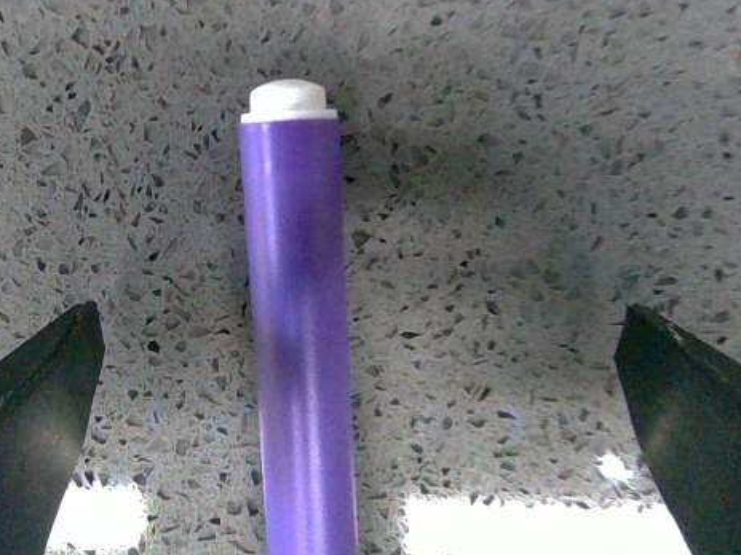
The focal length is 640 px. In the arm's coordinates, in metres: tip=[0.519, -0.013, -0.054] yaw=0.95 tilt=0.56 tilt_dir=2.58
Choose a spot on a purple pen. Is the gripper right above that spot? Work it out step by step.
Purple pen: pixel (289, 134)
Going straight down, the gripper lands at: (351, 329)
Gap right in the image ≈ -0.010 m
Gap up in the image ≈ 0.030 m
Image right, in the arm's axes = (cos(yaw), sin(yaw)) = (cos(0.95), sin(0.95)) = (0.582, 0.813)
Image up, in the arm's axes = (-sin(yaw), cos(yaw)) = (-0.813, 0.582)
Move = gap right × image right + gap up × image up = -0.010 × (0.582, 0.813) + 0.030 × (-0.813, 0.582) = (-0.030, 0.009) m
New position = tip + move = (0.519, -0.013) + (-0.030, 0.009) = (0.489, -0.004) m
Distance to move = √((-0.030)² + 0.009²) = 0.031 m
Lined up (within 0.02 m)? 0.031 ≥ 0.02, so no
